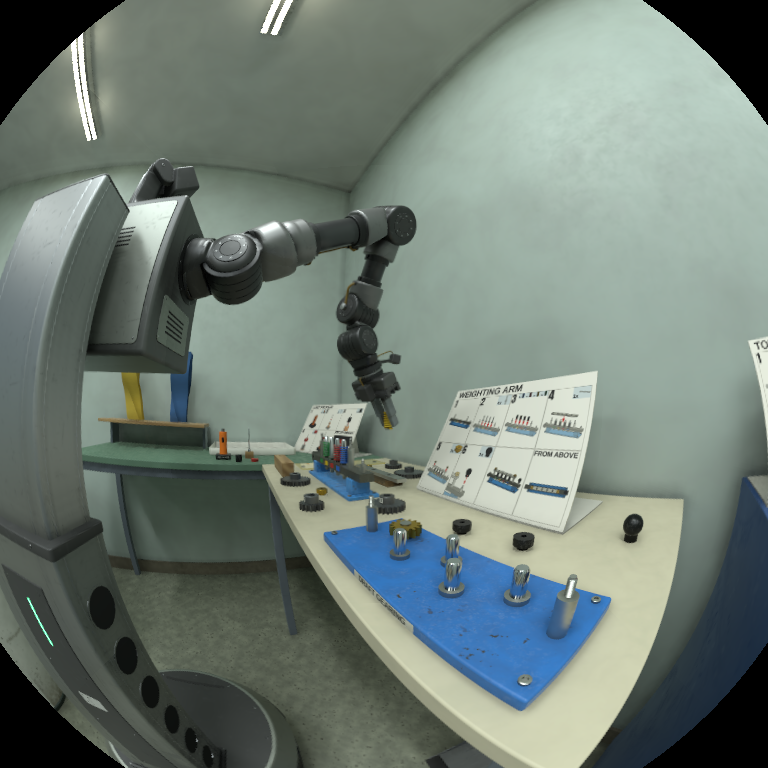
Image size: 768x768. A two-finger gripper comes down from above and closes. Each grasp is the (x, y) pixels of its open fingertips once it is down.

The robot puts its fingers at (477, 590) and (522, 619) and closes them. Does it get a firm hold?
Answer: No

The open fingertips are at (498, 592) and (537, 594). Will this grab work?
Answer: Yes

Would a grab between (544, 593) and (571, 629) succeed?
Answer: Yes

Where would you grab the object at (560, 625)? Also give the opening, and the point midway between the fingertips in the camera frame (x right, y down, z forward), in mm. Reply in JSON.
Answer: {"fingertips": [[540, 605], [588, 611]], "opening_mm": 40, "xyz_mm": [132, 165, 126]}

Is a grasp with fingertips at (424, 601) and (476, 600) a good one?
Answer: No

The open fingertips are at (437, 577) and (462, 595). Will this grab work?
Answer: Yes

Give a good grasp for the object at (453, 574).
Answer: [[433, 585], [470, 586]]

